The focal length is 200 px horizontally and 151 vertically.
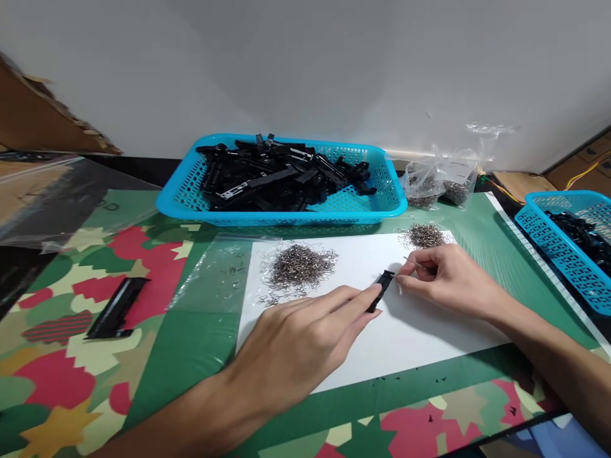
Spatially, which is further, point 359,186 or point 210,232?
point 359,186

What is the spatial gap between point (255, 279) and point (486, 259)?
1.076ft

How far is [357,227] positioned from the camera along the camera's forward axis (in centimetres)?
30.6

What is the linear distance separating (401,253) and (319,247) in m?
0.116

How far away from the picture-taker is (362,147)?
0.349 m

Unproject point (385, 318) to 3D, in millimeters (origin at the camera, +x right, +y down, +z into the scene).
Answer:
(90, 139, 223)

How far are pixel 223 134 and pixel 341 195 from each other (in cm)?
19.7

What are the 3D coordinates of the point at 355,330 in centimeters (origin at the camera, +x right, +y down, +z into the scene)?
(4.7, 13.0, 19.3)

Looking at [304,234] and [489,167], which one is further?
[489,167]

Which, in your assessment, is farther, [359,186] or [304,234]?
[359,186]

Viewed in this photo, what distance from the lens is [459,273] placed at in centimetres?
16.6

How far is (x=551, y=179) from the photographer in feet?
1.086

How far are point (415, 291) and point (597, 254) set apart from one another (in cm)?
32.2

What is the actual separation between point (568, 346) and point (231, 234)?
39.2 cm

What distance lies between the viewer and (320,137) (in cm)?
35.3

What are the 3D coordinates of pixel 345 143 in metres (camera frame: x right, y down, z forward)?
(0.069, -0.198, 0.353)

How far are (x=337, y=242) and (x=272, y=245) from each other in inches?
3.23

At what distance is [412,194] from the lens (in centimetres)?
31.7

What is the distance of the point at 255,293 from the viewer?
26.2 centimetres

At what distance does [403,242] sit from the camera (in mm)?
281

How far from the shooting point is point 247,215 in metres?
0.299
